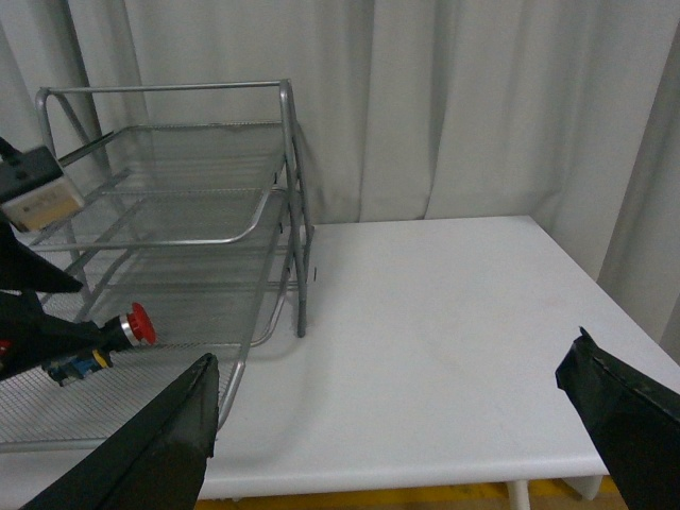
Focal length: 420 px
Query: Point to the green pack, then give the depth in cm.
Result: Green pack not found
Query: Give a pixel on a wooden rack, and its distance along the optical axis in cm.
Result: No wooden rack in this image
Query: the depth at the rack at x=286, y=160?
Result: Approximately 49.1 cm
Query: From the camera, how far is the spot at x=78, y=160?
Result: Approximately 51.9 cm
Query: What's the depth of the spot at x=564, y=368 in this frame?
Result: Approximately 10.1 cm
